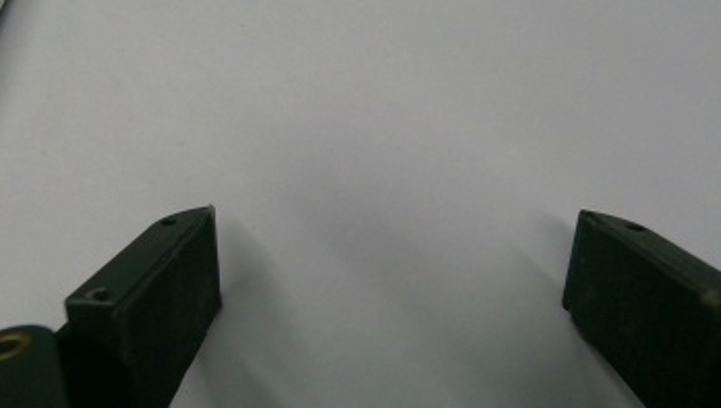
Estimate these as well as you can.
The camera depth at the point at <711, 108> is one hundred thirty-one millimetres.
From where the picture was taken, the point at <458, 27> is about one hundred forty-four millimetres away.
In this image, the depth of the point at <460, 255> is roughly one hundred seven millimetres.
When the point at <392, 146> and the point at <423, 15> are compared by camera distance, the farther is the point at <423, 15>.
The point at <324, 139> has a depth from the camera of one hundred twenty-two millimetres.
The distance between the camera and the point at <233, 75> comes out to one hundred thirty-three millimetres.
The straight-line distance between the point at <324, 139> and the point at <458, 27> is sixty-one millimetres.
